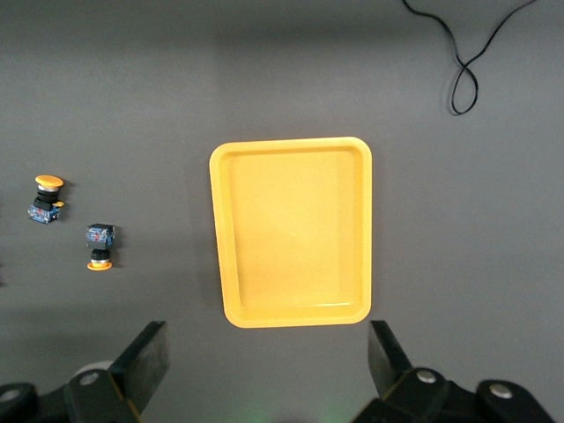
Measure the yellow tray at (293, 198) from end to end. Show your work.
Actual span ~ 33.3 cm
Opposite edges: (289, 140), (297, 325)
Apparent span = sqrt((297 - 289)**2 + (325 - 140)**2) = 185 px
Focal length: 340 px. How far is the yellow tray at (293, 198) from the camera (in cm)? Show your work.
Depth = focal length * actual span / apparent span = 340 * 33.3 / 185 = 61.2 cm
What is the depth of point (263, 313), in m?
0.640
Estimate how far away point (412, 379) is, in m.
0.103
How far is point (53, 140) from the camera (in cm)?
58.6
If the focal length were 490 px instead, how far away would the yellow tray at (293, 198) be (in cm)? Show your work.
Depth = focal length * actual span / apparent span = 490 * 33.3 / 185 = 88.2 cm
